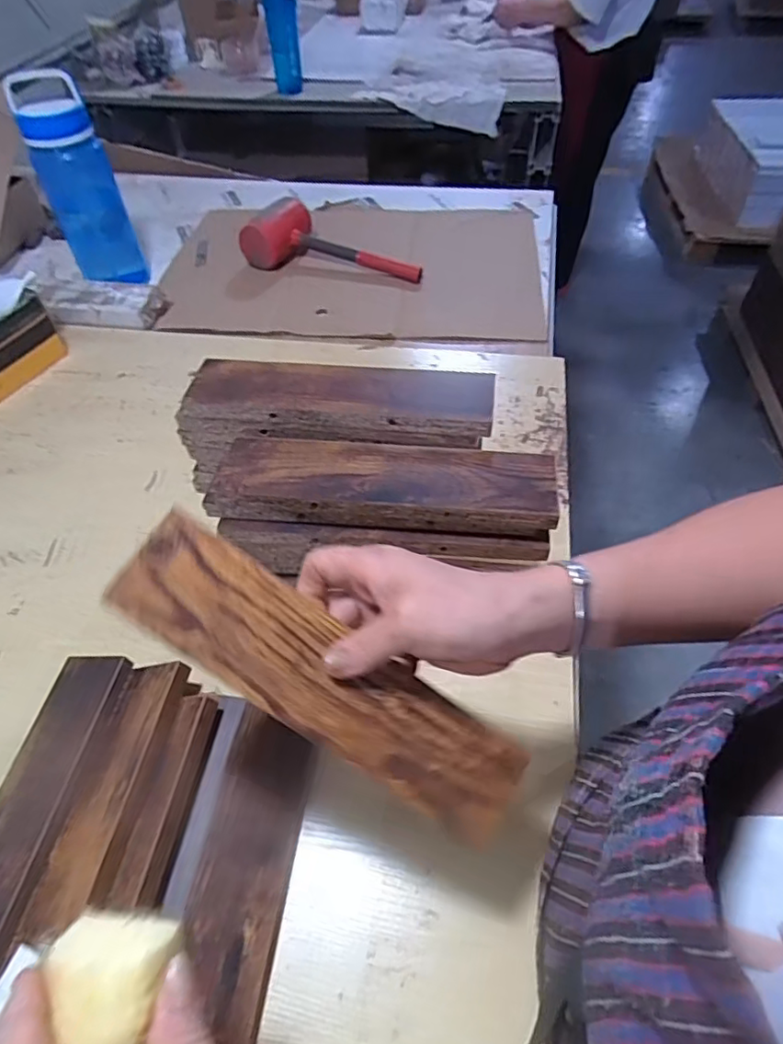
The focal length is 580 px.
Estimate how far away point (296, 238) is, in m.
0.989
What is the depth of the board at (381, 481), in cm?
43.5
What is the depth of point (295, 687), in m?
0.310
